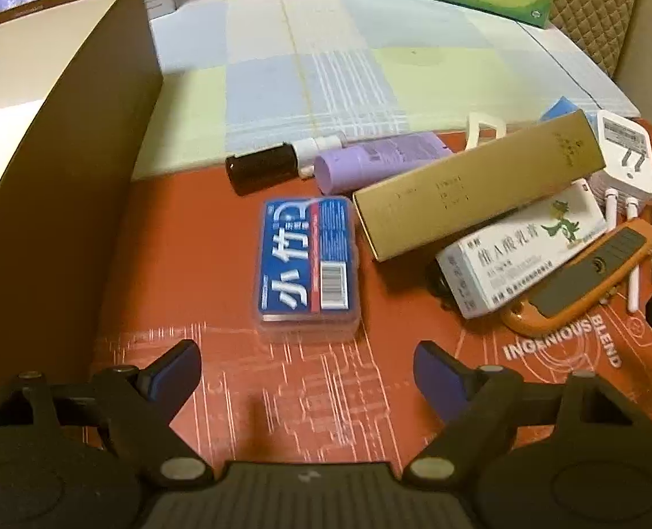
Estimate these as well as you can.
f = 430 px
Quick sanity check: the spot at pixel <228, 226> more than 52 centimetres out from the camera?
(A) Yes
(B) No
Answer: (B)
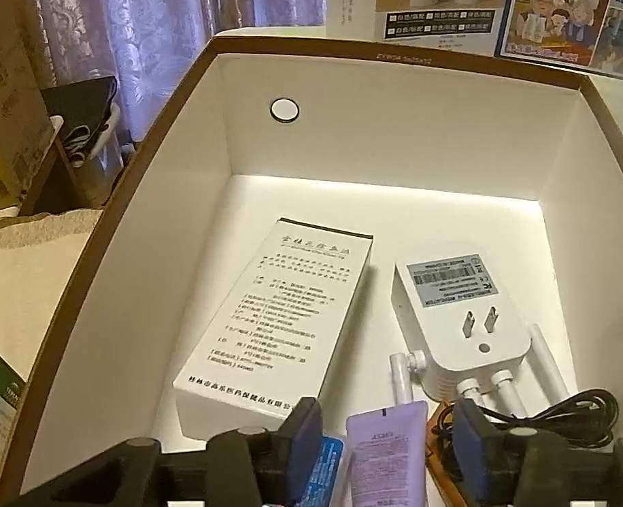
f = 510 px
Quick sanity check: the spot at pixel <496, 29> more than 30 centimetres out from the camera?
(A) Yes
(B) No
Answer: (A)
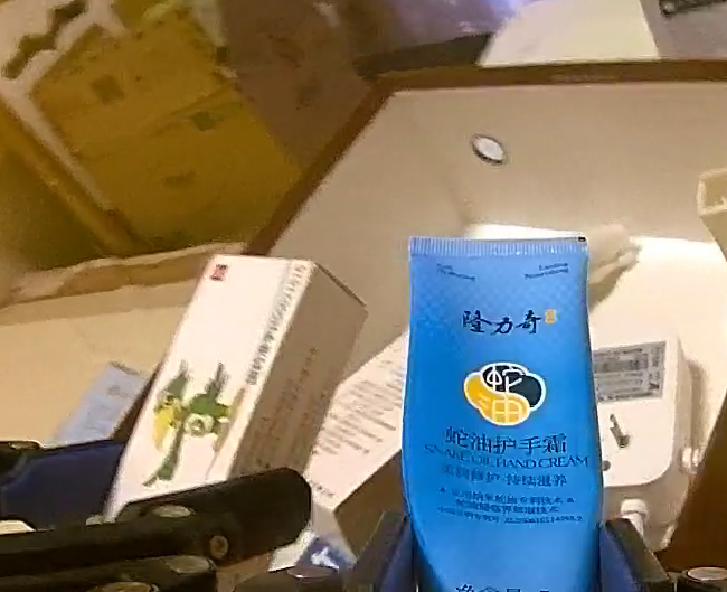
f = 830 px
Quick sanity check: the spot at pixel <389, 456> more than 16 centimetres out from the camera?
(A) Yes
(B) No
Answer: (A)
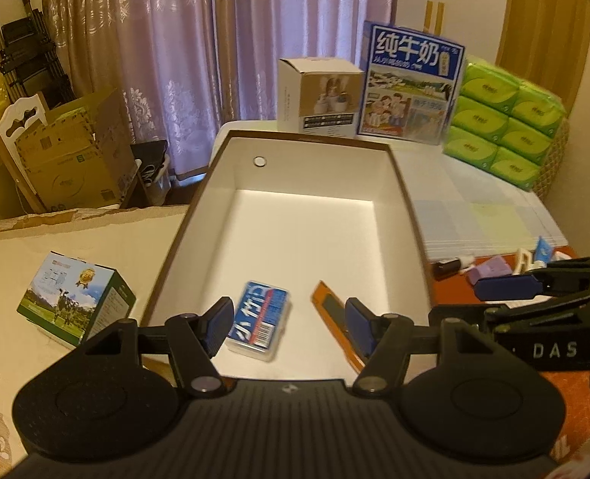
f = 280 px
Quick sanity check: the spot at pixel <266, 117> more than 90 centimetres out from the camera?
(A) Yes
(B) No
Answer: (A)
